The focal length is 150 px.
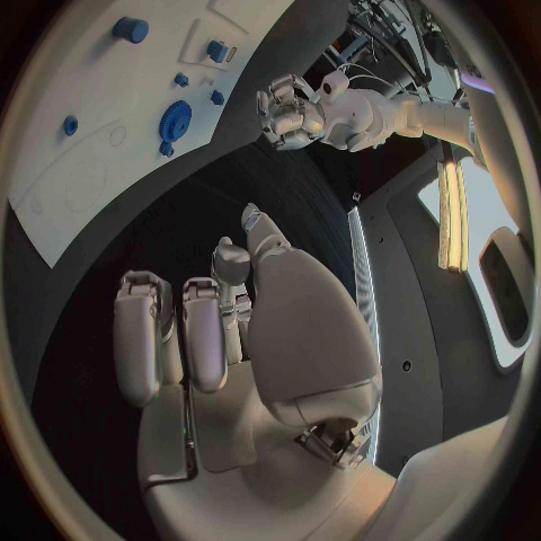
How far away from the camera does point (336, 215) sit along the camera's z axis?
2.07 meters

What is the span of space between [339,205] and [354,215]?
336mm

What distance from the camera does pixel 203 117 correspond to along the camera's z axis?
234 mm

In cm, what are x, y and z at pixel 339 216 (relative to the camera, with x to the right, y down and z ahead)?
(116.0, -67.9, 218.4)

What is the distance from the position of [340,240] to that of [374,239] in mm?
599

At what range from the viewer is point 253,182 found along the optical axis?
3.008 ft

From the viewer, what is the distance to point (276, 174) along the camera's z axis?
1.21m

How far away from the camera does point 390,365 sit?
0.90 meters

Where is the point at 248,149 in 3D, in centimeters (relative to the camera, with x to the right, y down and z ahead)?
(-13.5, -74.1, 101.7)

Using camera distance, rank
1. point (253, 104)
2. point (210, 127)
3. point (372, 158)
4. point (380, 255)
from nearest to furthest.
point (210, 127), point (253, 104), point (380, 255), point (372, 158)

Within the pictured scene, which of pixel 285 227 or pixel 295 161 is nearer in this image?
pixel 285 227

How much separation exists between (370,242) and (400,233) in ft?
1.50

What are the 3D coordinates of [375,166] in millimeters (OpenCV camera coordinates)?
(2087, -1593, 2194)

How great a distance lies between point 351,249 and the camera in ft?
6.63

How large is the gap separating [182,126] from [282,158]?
1498 mm

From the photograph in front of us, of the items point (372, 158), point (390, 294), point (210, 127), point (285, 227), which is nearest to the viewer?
point (210, 127)

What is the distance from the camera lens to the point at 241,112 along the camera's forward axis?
1.138ft

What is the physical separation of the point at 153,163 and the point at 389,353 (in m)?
1.62

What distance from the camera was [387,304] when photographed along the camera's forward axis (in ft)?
4.03

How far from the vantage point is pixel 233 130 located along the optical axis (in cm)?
40.3

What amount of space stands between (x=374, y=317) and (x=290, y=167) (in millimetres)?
1523

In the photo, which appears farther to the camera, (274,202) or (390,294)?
(390,294)

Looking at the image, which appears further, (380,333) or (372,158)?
(372,158)
